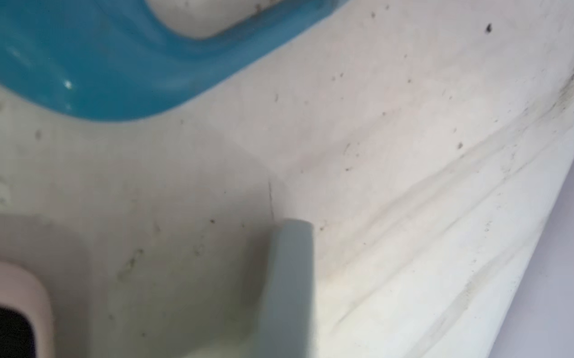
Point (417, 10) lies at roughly 0.119 m from the camera.
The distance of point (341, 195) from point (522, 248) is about 0.292 m.
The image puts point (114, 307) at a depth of 0.075 m.
